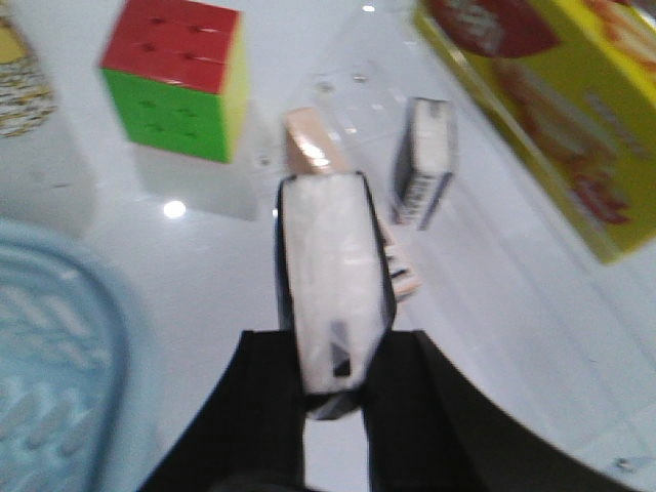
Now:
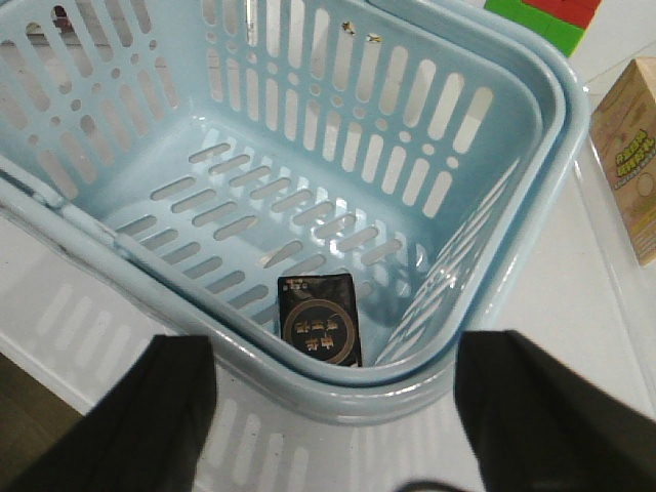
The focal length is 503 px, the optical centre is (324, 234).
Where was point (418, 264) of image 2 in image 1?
hidden
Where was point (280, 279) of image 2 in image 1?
out of view
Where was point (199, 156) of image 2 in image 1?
out of view
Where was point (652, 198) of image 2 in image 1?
hidden
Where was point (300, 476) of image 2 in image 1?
out of view
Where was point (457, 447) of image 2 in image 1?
out of view
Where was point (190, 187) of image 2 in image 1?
out of view
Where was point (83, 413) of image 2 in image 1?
out of view
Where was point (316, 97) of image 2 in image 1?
out of view
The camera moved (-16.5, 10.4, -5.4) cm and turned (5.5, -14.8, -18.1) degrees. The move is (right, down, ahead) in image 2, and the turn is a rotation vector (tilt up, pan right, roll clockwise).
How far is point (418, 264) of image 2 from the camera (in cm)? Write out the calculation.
In image 1: hidden, so can't triangulate
Depth by eye ≈ 40.8 cm
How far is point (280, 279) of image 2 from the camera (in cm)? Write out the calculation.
In image 1: out of view, so can't triangulate
Depth by eye ≈ 36.3 cm
